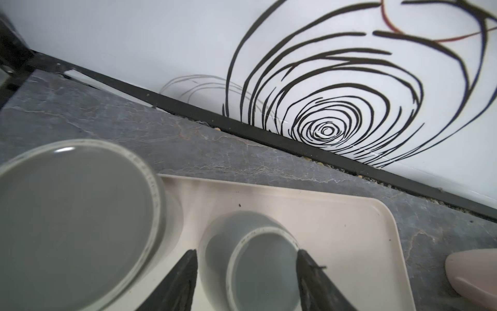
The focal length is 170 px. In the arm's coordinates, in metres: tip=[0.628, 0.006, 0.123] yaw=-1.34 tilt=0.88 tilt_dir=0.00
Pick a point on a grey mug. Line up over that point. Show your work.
Grey mug: at (258, 271)
Where the gripper would land: (241, 256)
Error right in the picture ≈ 0.011 m
Error up in the picture ≈ -0.008 m
Picture right, in the arm's axes = (cos(yaw), sin(yaw)) = (cos(-1.34), sin(-1.34)) = (0.229, -0.973)
Picture up, in the arm's axes = (-sin(yaw), cos(yaw)) = (0.973, 0.229)
Move = error right × picture right + error up × picture up = 0.011 × (0.229, -0.973) + (-0.008) × (0.973, 0.229) = (-0.005, -0.013) m
New position = tip + move = (0.628, 0.006) + (-0.005, -0.013) = (0.623, -0.007) m
Distance to move = √((-0.005)² + (-0.013)²) = 0.014 m
Lined up before the move (within 0.02 m)? 0.014 < 0.02, so yes
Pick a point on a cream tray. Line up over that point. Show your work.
Cream tray: at (335, 220)
Where the gripper would land: (241, 256)
Error right in the picture ≈ 0.159 m
Error up in the picture ≈ 0.026 m
Picture right, in the arm's axes = (cos(yaw), sin(yaw)) = (cos(-1.34), sin(-1.34)) = (0.229, -0.973)
Picture up, in the arm's axes = (-sin(yaw), cos(yaw)) = (0.973, 0.229)
Move = error right × picture right + error up × picture up = 0.159 × (0.229, -0.973) + 0.026 × (0.973, 0.229) = (0.062, -0.149) m
New position = tip + move = (0.628, 0.006) + (0.062, -0.149) = (0.690, -0.143) m
Distance to move = √(0.062² + (-0.149)²) = 0.161 m
Lined up before the move (within 0.02 m)? 0.161 ≥ 0.02, so no
